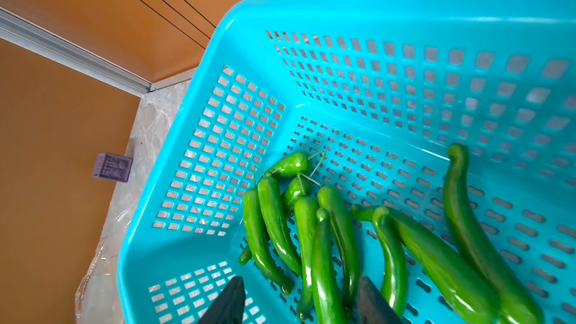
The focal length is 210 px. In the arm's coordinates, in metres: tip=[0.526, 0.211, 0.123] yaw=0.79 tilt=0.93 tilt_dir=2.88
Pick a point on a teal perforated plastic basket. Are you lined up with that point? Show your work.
Teal perforated plastic basket: pixel (364, 12)
Going straight down, the gripper lands at: (369, 267)
Offset right in the picture ≈ 0.039 m, after correcting for the viewing angle (in raw pixels, the point is left of the landing spot)
Offset up in the picture ≈ 0.124 m
Picture right, in the arm's axes = (cos(yaw), sin(yaw)) = (cos(0.79), sin(0.79)) = (0.704, 0.710)
Picture up, in the arm's axes = (-sin(yaw), cos(yaw)) = (-0.710, 0.704)
Move = offset right · picture right + offset up · picture up = 0.039 · (0.704, 0.710) + 0.124 · (-0.710, 0.704) = (-0.061, 0.115) m
Target = tip + move = (0.526, 0.211) + (-0.061, 0.115) = (0.465, 0.326) m
Length of the move = √((-0.061)² + 0.115²) = 0.130 m
Lined up (within 0.02 m)? 0.130 ≥ 0.02, so no
